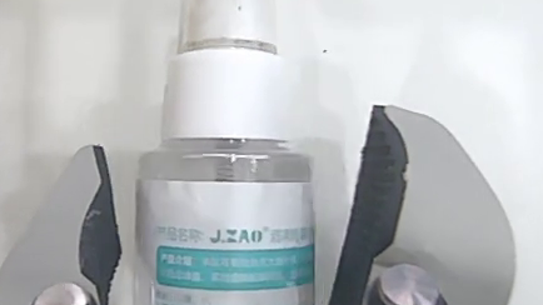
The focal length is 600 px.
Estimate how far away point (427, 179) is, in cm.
10.0
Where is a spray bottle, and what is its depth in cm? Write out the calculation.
Position in the image: (220, 199)
Endpoints: (138, 241), (313, 241)
Size in the image = 313 - 138 = 175 px
Physical size ≈ 3.5 cm
Distance = focal length * physical size / size in the image = 600 * 3.5 / 175 = 12.0 cm
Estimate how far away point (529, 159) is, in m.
0.138
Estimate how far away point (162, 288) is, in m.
0.119
